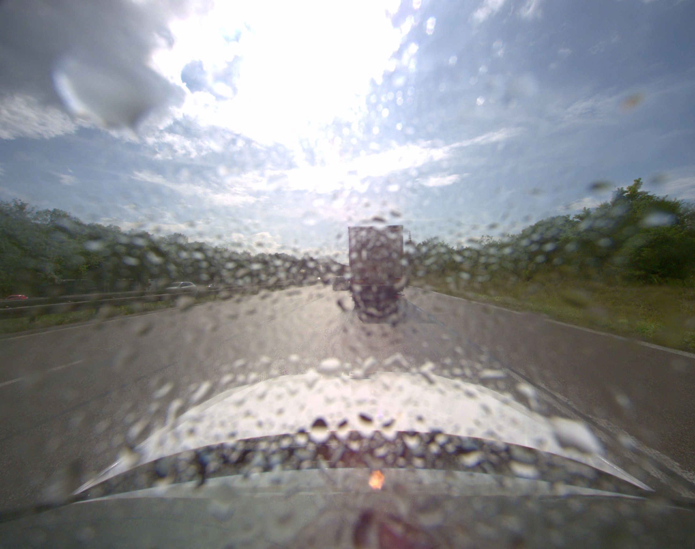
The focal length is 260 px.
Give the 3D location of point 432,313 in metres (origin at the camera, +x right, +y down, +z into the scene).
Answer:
(3.12, 1.58, 10.17)

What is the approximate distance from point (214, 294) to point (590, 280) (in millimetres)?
24109

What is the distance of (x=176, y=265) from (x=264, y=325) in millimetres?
53558

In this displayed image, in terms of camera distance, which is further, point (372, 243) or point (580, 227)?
point (580, 227)

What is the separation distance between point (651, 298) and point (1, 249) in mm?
54753

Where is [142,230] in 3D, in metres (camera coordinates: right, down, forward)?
(-39.63, -7.87, 49.10)

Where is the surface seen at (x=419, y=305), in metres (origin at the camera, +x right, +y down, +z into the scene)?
(3.06, 1.45, 11.89)

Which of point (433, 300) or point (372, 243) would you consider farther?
point (433, 300)

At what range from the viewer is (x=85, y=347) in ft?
19.2

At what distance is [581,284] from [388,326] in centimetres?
1560

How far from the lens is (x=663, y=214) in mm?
14333

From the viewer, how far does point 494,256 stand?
3145 cm

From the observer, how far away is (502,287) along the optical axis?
2378 centimetres

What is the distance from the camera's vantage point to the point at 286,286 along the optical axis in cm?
3275

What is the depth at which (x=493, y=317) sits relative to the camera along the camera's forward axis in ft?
29.1

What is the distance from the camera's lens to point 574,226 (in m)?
18.8

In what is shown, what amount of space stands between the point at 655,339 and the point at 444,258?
4745 centimetres

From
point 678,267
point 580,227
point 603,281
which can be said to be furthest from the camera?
point 580,227

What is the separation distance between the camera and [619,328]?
670cm

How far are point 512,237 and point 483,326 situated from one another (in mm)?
24381

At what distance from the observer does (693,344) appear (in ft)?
16.8

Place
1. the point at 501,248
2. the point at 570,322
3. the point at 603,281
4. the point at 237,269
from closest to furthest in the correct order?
the point at 570,322 → the point at 603,281 → the point at 501,248 → the point at 237,269
